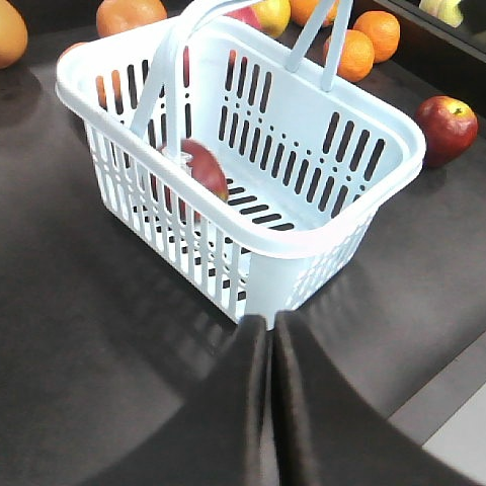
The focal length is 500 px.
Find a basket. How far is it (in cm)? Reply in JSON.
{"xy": [313, 164], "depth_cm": 49.2}
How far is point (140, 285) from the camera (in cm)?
44.5
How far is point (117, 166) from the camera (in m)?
0.411
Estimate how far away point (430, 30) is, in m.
0.747
